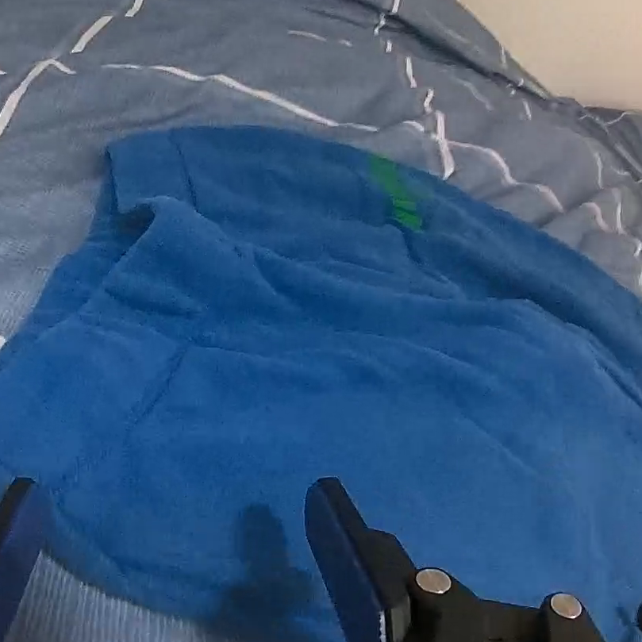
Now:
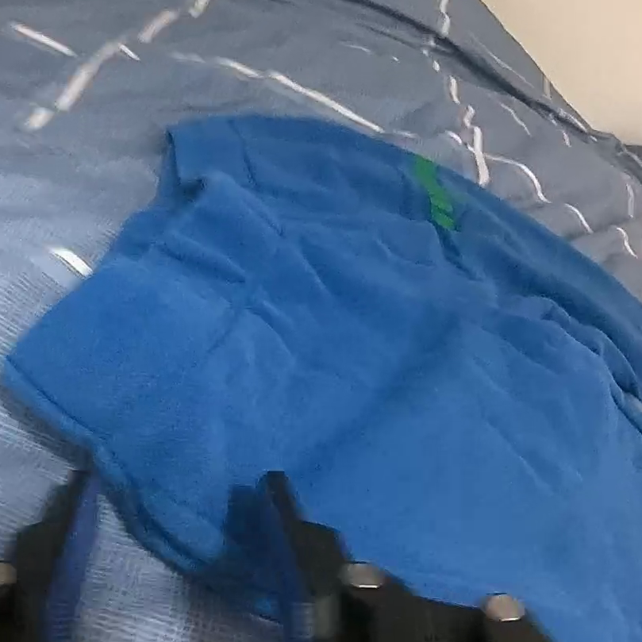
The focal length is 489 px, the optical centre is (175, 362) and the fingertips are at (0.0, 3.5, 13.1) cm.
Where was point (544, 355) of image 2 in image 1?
[525, 351]
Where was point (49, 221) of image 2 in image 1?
out of view
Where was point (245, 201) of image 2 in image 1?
[196, 226]
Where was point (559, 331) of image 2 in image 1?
[538, 325]
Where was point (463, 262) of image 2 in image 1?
[430, 267]
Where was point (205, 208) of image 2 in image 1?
[152, 239]
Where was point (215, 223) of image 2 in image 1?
[164, 255]
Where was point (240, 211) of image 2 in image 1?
[190, 238]
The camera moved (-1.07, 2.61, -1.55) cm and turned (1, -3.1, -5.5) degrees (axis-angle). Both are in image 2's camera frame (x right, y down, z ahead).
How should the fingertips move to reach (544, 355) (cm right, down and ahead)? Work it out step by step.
Match in image 1: (525, 351)
Lens distortion: too large to triangulate
Estimated depth ~ 18.7 cm
Right of the camera ~ 17.8 cm
Down from the camera ~ -0.3 cm
From the fingertips = (right, down, depth) - fingertips = (17.8, -0.3, 18.7) - (0.0, 3.5, 13.1) = (17.8, -3.8, 5.6) cm
Would the fingertips close on that exact spot? no
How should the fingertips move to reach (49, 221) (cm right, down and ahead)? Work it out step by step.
Match in image 1: out of view, so can't triangulate
Estimated depth ~ 20.1 cm
Right of the camera ~ -5.5 cm
Down from the camera ~ -6.1 cm
From the fingertips = (right, down, depth) - fingertips = (-5.5, -6.1, 20.1) - (0.0, 3.5, 13.1) = (-5.5, -9.6, 7.0) cm
Would the fingertips close on that exact spot? no
